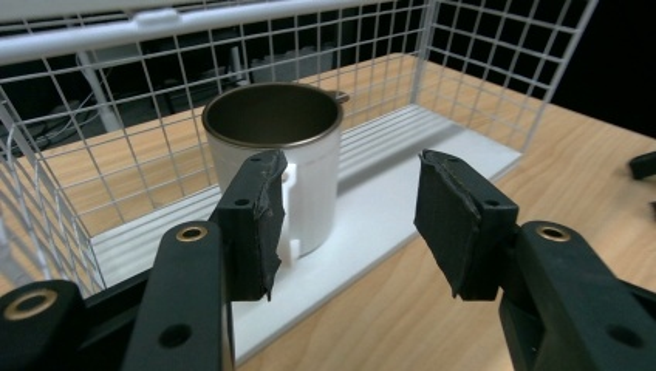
### What is the distance between the camera and the spot at 174,215? (Unit: mm)
274

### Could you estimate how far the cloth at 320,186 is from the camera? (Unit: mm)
Not in this picture

### Give the pixel coordinates of the mug.
314,183

### Say the depth of the spot at 300,136. (Unit: mm)
257

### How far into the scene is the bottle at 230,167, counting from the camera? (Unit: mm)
No bottle visible

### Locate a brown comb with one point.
Not in this picture

